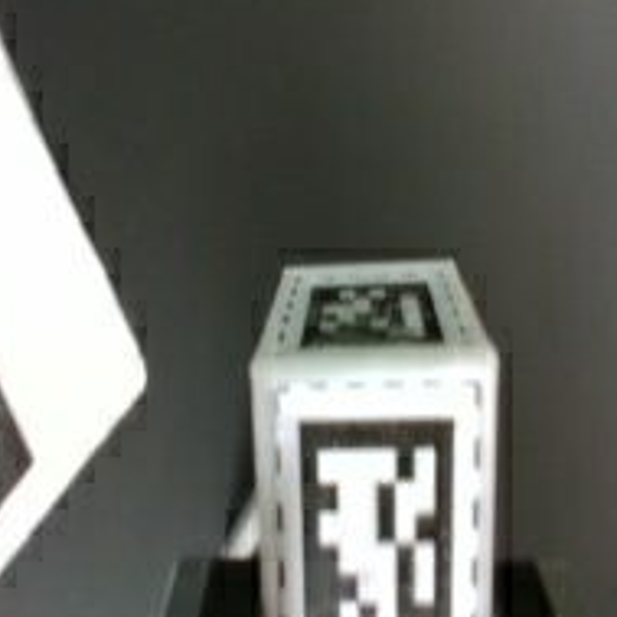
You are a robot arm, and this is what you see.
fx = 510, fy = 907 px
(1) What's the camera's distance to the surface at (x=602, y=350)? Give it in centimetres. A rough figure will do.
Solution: 19 cm
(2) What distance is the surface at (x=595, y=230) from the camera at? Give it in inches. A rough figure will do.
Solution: 7 in
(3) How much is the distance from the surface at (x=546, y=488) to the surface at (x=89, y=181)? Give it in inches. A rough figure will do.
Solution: 7 in
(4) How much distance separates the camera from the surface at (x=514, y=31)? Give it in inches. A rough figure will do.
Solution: 7 in
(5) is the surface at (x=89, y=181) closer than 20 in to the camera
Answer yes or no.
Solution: yes
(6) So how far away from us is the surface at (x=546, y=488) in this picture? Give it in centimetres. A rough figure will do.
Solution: 19 cm
